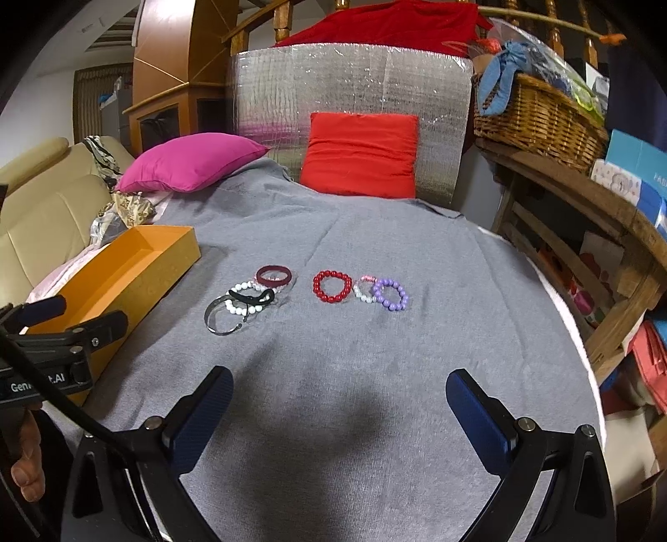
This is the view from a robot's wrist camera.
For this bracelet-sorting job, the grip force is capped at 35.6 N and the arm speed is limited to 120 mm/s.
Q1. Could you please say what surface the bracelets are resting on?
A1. The bracelets are resting on a grey cloth.

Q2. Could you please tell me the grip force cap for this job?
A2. 35.6 N

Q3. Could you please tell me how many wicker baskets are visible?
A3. One wicker basket

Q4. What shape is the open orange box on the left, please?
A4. The open orange box is rectangular.

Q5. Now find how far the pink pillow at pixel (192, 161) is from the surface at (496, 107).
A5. 76.8 centimetres

